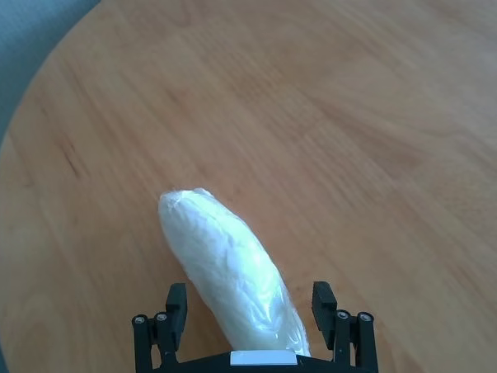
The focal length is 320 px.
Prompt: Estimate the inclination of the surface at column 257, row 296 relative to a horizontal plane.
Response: 17°

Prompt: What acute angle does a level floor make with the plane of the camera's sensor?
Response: 27°

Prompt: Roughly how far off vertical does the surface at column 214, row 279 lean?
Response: 54°

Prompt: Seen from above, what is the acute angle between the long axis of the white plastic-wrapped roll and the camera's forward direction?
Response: 31°

